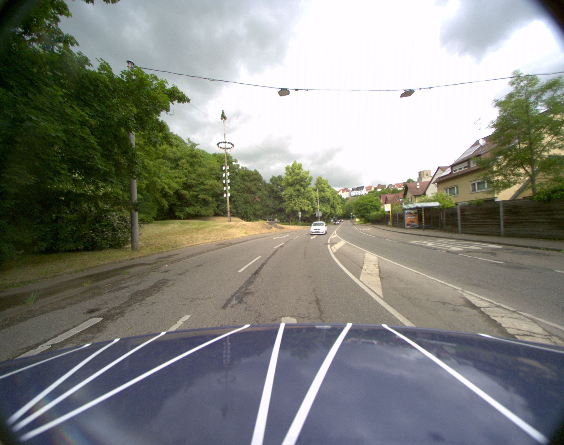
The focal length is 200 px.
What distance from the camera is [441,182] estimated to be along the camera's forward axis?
30211 mm

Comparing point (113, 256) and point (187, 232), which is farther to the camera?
point (187, 232)

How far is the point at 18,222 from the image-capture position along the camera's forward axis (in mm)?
5812

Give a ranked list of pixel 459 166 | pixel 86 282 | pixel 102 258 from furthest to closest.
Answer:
pixel 459 166 → pixel 102 258 → pixel 86 282

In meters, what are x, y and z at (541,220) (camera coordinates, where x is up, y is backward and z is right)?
(0.19, -9.49, 12.39)

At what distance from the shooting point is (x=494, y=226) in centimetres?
1182

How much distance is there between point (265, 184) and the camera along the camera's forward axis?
202ft

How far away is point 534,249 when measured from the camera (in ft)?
26.7

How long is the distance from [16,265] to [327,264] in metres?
10.6

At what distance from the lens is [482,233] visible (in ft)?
41.4

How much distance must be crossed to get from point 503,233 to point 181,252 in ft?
60.5

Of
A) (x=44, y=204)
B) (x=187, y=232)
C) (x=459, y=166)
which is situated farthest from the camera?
(x=459, y=166)

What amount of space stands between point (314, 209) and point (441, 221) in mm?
29094

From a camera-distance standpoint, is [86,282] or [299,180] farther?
[299,180]

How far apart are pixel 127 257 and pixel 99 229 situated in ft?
8.40

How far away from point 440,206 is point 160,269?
2189 centimetres

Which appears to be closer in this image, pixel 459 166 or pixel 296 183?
pixel 459 166

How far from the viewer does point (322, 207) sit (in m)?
58.4

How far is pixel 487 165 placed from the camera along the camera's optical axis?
38.0 feet

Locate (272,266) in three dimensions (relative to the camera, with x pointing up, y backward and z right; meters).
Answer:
(-1.60, -7.57, -0.41)

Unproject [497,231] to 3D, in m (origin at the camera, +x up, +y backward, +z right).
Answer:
(-0.43, -11.67, 12.60)

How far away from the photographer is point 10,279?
6113mm

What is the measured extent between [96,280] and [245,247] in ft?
26.1
